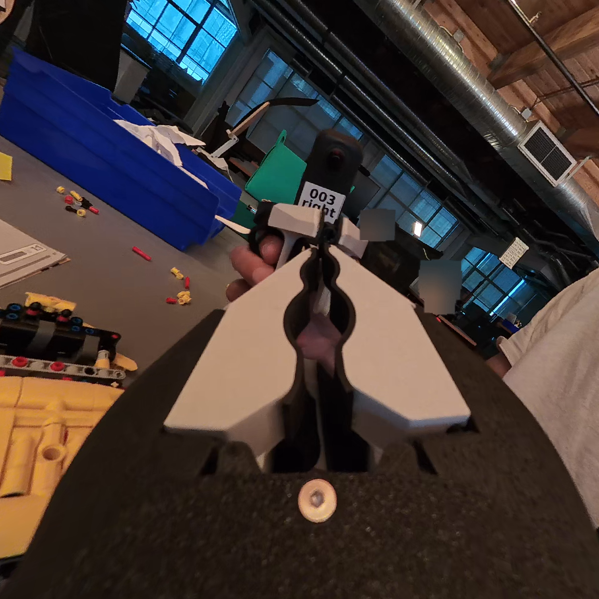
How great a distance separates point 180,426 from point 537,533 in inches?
2.51

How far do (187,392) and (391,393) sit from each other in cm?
4.5

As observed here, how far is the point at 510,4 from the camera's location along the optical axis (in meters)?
2.156

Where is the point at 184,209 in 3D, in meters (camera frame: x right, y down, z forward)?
(-0.156, -0.128, 0.452)

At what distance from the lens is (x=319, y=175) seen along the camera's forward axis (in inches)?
10.91

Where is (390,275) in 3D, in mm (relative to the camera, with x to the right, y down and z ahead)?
(394, -107, 1318)

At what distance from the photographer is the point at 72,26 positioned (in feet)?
3.380

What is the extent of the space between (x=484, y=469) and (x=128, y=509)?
0.061 m

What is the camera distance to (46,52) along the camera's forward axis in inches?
38.11

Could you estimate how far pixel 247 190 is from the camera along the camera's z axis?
1413mm

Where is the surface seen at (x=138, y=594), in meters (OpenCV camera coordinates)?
(-0.020, 0.037, 0.045)

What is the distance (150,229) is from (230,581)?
0.490 meters

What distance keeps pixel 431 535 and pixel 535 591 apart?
13 mm

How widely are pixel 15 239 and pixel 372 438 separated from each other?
13.67 inches

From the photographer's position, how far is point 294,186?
1.375 metres

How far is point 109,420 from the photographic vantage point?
7.0cm

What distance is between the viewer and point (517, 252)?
3588 mm

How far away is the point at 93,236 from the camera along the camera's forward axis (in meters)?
0.373
